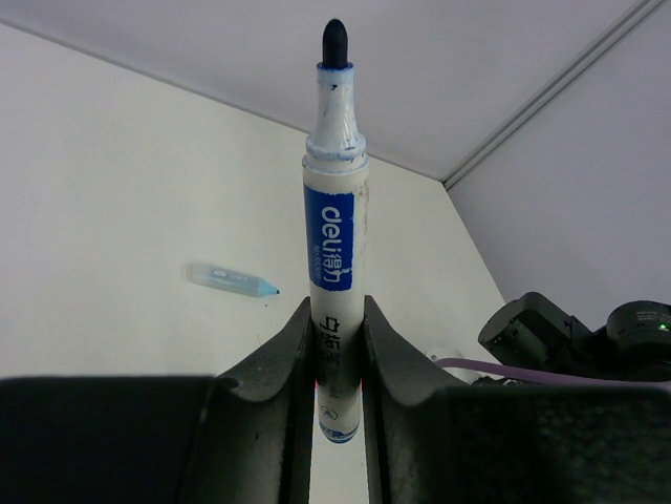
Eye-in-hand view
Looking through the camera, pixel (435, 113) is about 845 millimetres away.
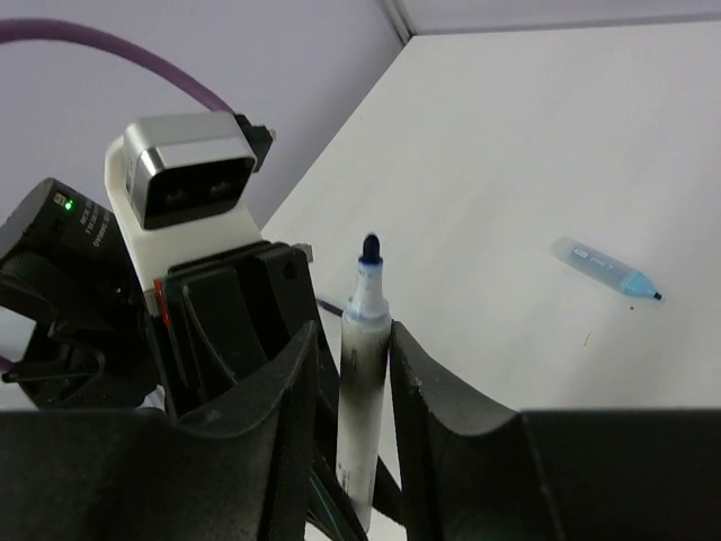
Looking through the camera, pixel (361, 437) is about 145 millimetres away.
